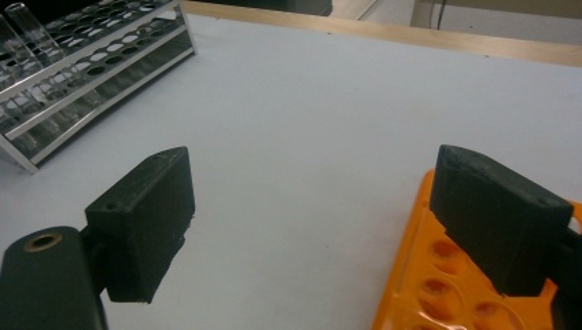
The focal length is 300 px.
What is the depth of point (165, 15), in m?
0.41
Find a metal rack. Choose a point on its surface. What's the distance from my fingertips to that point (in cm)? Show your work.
Where the fingertips would meet: at (314, 182), depth ≈ 11.2 cm
Metal rack: at (118, 58), depth ≈ 33.1 cm
Forward = object depth - fingertip depth = 33.1 - 11.2 = 21.9 cm
Right of the fingertips ≈ -20.0 cm
Down from the fingertips ≈ -12.5 cm
Distance = √(forward² + right² + down²) = √(21.9² + (-20.0)² + (-12.5)²) = 32.2 cm
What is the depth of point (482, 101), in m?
0.30
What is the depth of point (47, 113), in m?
0.27
